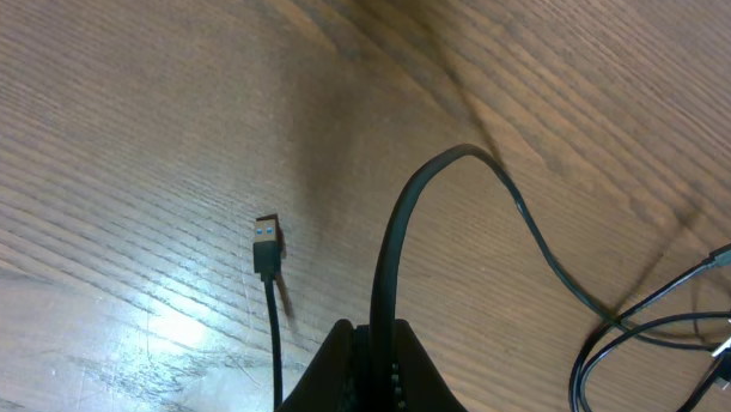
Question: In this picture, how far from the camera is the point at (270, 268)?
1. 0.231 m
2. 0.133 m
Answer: 1

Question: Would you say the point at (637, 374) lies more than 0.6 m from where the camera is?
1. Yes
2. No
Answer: 2

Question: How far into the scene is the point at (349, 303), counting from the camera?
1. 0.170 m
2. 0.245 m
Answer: 2

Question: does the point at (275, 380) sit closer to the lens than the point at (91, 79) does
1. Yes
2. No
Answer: 2

